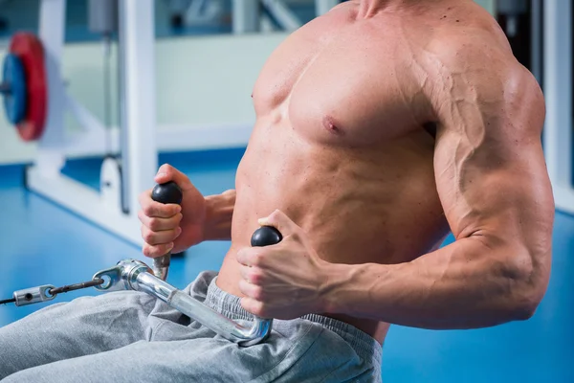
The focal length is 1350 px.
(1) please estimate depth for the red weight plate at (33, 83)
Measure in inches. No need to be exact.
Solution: Its depth is about 166 inches.
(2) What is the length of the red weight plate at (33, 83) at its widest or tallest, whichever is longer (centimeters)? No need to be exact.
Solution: My estimate is 34 centimeters.
